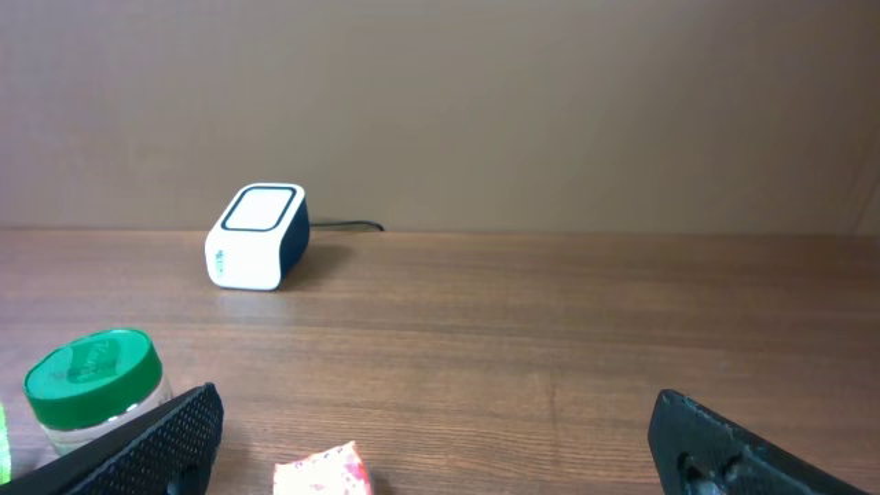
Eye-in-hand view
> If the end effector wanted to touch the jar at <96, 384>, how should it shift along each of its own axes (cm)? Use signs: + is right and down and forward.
-19.4, 10.5, 12.3
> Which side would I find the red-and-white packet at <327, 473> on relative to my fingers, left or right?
left
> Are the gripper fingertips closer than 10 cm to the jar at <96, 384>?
no
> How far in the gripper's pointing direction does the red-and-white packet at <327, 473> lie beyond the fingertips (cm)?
10.5
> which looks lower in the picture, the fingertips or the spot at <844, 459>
the spot at <844, 459>
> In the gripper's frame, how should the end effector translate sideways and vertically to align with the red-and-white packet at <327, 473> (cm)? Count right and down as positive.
-6.3, 15.4
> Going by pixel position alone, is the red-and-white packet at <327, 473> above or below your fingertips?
below
